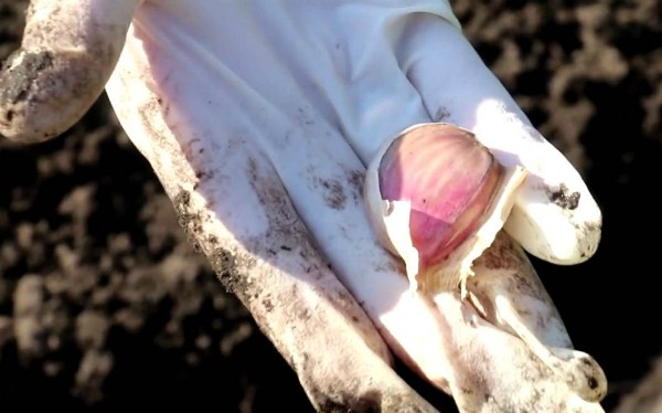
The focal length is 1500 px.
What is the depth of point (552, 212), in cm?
31.3
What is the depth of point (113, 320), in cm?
36.2
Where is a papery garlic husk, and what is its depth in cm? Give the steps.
Pixel: (439, 202)
Edge pixels: (439, 123), (439, 290)
Apparent size = 290 - 123 = 167 px
True size ~ 3.5 cm
Depth = focal length * true size / apparent size = 1500 * 3.5 / 167 = 31.4 cm
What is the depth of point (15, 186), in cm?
38.7
